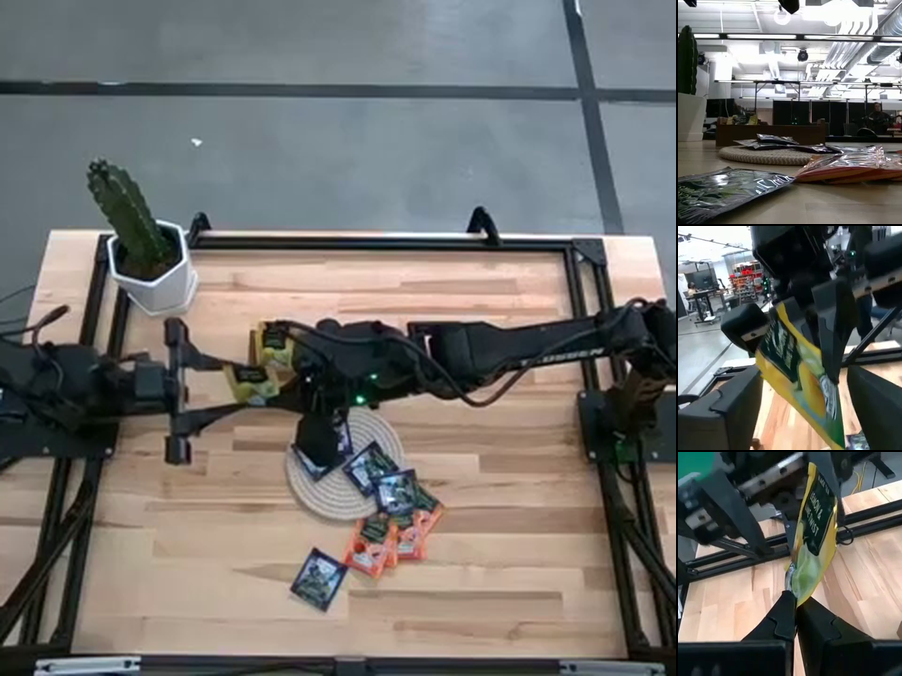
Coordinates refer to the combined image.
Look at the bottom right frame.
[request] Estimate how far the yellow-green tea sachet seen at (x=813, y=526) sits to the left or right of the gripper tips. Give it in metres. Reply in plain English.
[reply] 0.006m to the right, roughly.
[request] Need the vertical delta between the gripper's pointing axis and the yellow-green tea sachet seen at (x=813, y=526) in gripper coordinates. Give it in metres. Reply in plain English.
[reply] Around 0.039m up, I think.
